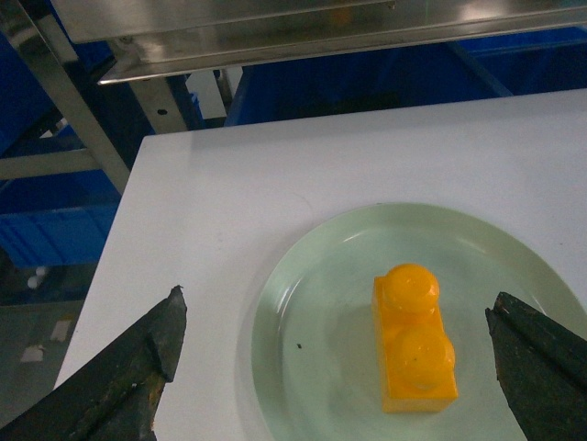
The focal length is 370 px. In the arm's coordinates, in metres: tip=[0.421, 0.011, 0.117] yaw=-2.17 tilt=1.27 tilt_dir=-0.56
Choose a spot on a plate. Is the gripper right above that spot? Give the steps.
Plate: at (302, 349)
Where the gripper would land: (351, 429)
Gap right in the picture ≈ -0.024 m
Gap up in the picture ≈ 0.044 m
Picture right, in the arm's axes = (cos(yaw), sin(yaw)) = (cos(-2.17), sin(-2.17)) = (-0.564, -0.826)
Picture up, in the arm's axes = (-sin(yaw), cos(yaw)) = (0.826, -0.564)
Move = gap right * picture right + gap up * picture up = -0.024 * (-0.564, -0.826) + 0.044 * (0.826, -0.564) = (0.050, -0.005) m
New position = tip + move = (0.421, 0.011) + (0.050, -0.005) = (0.471, 0.006) m
Length of the move = sqrt(0.050^2 + (-0.005)^2) = 0.050 m
Lined up (within 0.02 m)? 0.050 >= 0.02, so no
